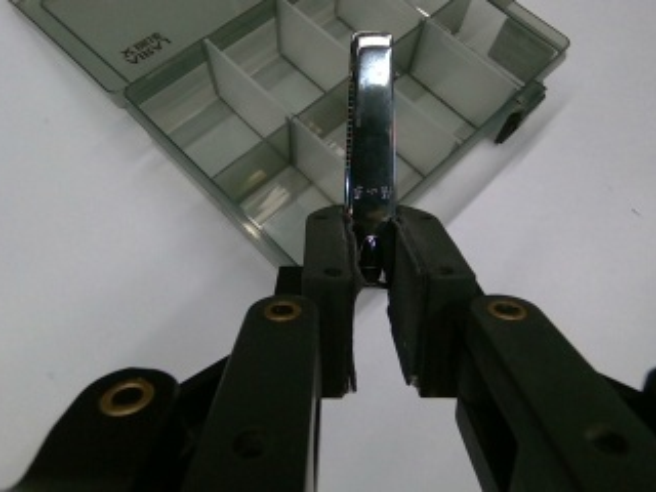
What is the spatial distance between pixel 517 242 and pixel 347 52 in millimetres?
133

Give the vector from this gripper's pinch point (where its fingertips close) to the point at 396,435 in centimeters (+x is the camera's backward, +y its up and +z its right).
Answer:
(-8.5, -8.2, 1.8)

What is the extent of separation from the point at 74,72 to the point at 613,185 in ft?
1.044

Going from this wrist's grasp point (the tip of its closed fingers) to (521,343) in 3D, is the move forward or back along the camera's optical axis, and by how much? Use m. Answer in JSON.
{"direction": "back", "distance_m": 0.050}

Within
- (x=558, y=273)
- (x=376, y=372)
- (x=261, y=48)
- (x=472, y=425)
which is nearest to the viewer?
(x=472, y=425)

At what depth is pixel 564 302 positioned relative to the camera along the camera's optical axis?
0.732 feet

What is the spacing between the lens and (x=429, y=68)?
253mm

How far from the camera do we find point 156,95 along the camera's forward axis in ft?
0.726

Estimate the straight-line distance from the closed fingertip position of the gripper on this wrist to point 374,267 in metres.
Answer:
0.018

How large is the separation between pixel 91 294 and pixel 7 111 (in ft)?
0.396

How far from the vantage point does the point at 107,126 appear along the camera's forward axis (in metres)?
0.248

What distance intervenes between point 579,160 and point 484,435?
239 mm

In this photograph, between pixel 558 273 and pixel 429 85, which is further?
pixel 429 85

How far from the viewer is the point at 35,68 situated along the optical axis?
259 millimetres

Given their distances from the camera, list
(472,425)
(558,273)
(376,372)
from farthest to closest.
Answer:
1. (558,273)
2. (376,372)
3. (472,425)

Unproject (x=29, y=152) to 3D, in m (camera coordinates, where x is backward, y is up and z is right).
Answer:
(-0.239, 0.049, -0.158)

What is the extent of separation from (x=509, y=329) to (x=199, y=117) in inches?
8.93

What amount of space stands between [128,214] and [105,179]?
2.5 centimetres

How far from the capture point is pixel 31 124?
0.806 feet

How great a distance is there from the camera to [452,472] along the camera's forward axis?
19.2 centimetres

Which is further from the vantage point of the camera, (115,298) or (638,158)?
(638,158)

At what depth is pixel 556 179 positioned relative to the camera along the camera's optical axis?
0.250 m

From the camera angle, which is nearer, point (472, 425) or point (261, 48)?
point (472, 425)

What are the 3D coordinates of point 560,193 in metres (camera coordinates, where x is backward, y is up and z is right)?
(-0.247, 0.030, 0.132)

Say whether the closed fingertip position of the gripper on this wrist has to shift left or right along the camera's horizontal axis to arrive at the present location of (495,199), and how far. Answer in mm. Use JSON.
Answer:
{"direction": "right", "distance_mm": 79}

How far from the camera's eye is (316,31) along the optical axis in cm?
22.8

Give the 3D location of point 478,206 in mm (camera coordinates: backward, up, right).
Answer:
(-241, 22, 83)
